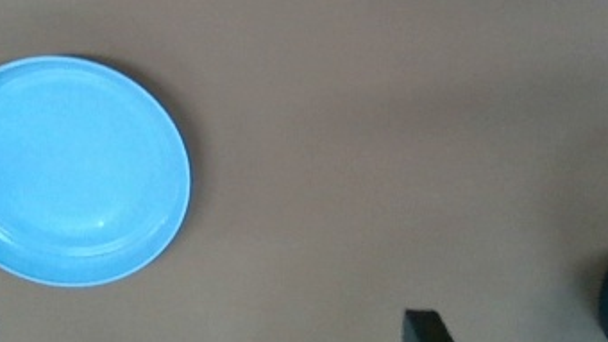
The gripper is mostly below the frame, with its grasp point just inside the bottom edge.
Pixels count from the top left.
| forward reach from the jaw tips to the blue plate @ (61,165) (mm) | 388 |
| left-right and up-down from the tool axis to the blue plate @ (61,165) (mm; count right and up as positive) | [-138, -59] |
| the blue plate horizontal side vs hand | left |
